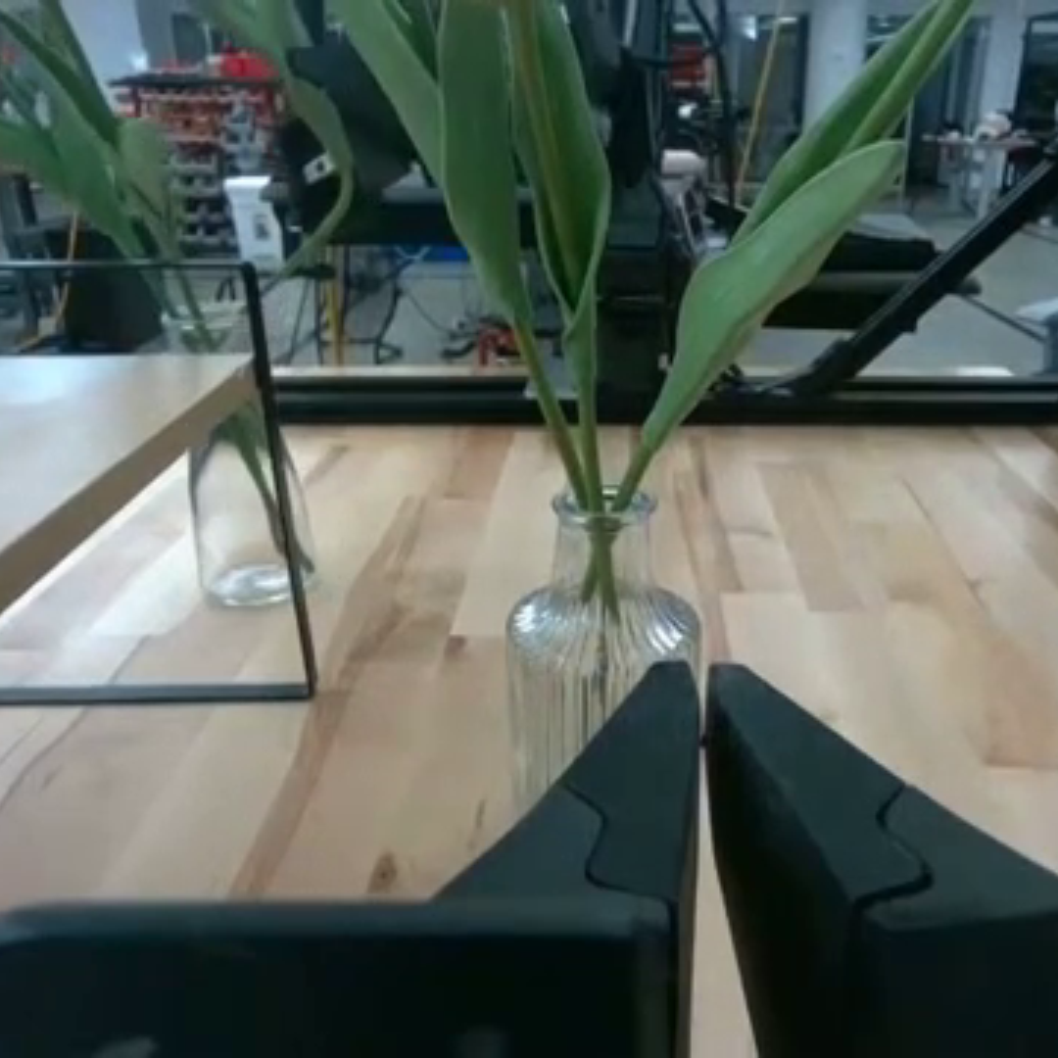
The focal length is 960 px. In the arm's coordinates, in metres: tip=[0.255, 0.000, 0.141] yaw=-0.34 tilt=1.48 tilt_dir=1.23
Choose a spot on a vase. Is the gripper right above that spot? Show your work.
Vase: at (592, 633)
Where the gripper would land: below the image
Gap right in the image ≈ -0.017 m
Gap up in the image ≈ 0.133 m
Image right, in the arm's axes = (cos(yaw), sin(yaw)) = (cos(-0.34), sin(-0.34)) = (0.943, -0.333)
Image up, in the arm's axes = (-sin(yaw), cos(yaw)) = (0.333, 0.943)
Move = gap right × image right + gap up × image up = -0.017 × (0.943, -0.333) + 0.133 × (0.333, 0.943) = (0.028, 0.131) m
Goal = tip + move = (0.255, 0.000) + (0.028, 0.131) = (0.283, 0.131) m
Length of the move = √(0.028² + 0.131²) = 0.134 m
Lined up (within 0.02 m)? 0.134 ≥ 0.02, so no
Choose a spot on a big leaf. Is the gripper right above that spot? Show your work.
Big leaf: at (768, 265)
Where the gripper would land: below the image
Gap right in the image ≈ 0.023 m
Gap up in the image ≈ 0.125 m
Image right, in the arm's axes = (cos(yaw), sin(yaw)) = (cos(-0.34), sin(-0.34)) = (0.943, -0.333)
Image up, in the arm's axes = (-sin(yaw), cos(yaw)) = (0.333, 0.943)
Move = gap right × image right + gap up × image up = 0.023 × (0.943, -0.333) + 0.125 × (0.333, 0.943) = (0.063, 0.110) m
Goal = tip + move = (0.255, 0.000) + (0.063, 0.110) = (0.318, 0.110) m
Length of the move = √(0.063² + 0.110²) = 0.127 m
Lined up (within 0.02 m)? 0.127 ≥ 0.02, so no
